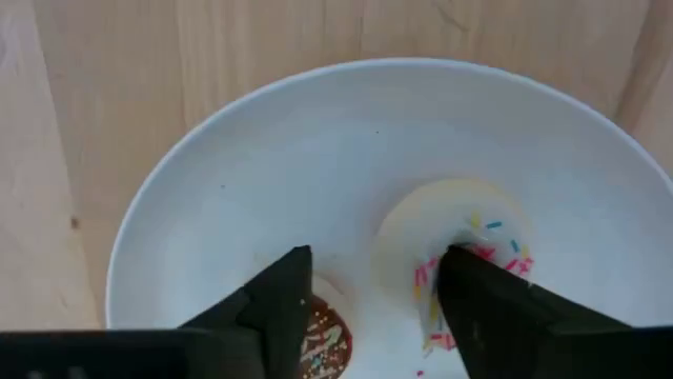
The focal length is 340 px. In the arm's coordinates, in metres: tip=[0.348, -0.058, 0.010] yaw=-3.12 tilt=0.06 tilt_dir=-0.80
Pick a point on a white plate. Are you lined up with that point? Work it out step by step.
White plate: at (211, 200)
Going straight down, the gripper lands at: (368, 230)
Offset right in the image ≈ -0.056 m
Offset up in the image ≈ 0.013 m
Image right, in the arm's axes = (cos(yaw), sin(yaw)) = (cos(-3.12), sin(-3.12)) = (-1.000, -0.022)
Image up, in the arm's axes = (-sin(yaw), cos(yaw)) = (0.022, -1.000)
Move = offset right × image right + offset up × image up = -0.056 × (-1.000, -0.022) + 0.013 × (0.022, -1.000) = (0.056, -0.012) m
Goal = tip + move = (0.348, -0.058) + (0.056, -0.012) = (0.404, -0.070) m
Length of the move = √(0.056² + (-0.012)²) = 0.057 m
Lined up (within 0.02 m)? 0.057 ≥ 0.02, so no
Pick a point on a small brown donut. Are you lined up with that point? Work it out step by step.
Small brown donut: at (324, 342)
Going straight down, the gripper lands at: (368, 230)
Offset right in the image ≈ -0.016 m
Offset up in the image ≈ -0.032 m
Image right, in the arm's axes = (cos(yaw), sin(yaw)) = (cos(-3.12), sin(-3.12)) = (-1.000, -0.022)
Image up, in the arm's axes = (-sin(yaw), cos(yaw)) = (0.022, -1.000)
Move = offset right × image right + offset up × image up = -0.016 × (-1.000, -0.022) + (-0.032) × (0.022, -1.000) = (0.015, 0.032) m
Goal = tip + move = (0.348, -0.058) + (0.015, 0.032) = (0.363, -0.026) m
Length of the move = √(0.015² + 0.032²) = 0.035 m
Lined up (within 0.02 m)? 0.035 ≥ 0.02, so no
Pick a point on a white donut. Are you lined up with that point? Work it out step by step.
White donut: at (452, 225)
Going straight down, the gripper lands at: (368, 230)
Offset right in the image ≈ 0.026 m
Offset up in the image ≈ 0.007 m
Image right, in the arm's axes = (cos(yaw), sin(yaw)) = (cos(-3.12), sin(-3.12)) = (-1.000, -0.022)
Image up, in the arm's axes = (-sin(yaw), cos(yaw)) = (0.022, -1.000)
Move = offset right × image right + offset up × image up = 0.026 × (-1.000, -0.022) + 0.007 × (0.022, -1.000) = (-0.026, -0.008) m
Goal = tip + move = (0.348, -0.058) + (-0.026, -0.008) = (0.322, -0.066) m
Length of the move = √((-0.026)² + (-0.008)²) = 0.027 m
Lined up (within 0.02 m)? 0.027 ≥ 0.02, so no
